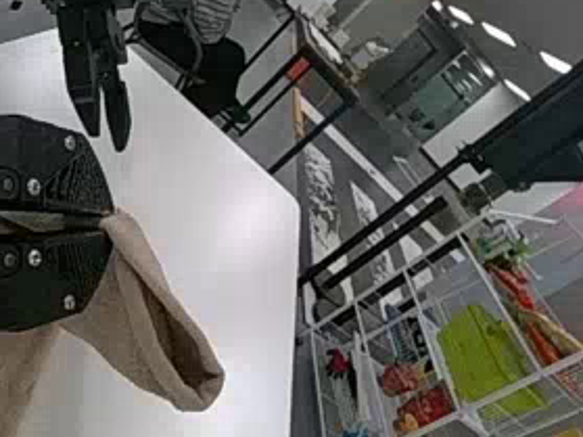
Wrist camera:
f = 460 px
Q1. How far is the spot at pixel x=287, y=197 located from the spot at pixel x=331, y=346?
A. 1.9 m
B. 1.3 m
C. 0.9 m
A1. B.

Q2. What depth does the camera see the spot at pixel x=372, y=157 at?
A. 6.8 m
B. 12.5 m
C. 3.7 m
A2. A.

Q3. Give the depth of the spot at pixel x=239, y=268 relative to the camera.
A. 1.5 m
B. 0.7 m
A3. B.

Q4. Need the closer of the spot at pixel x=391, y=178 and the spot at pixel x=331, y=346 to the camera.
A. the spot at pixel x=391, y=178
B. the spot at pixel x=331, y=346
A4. B.

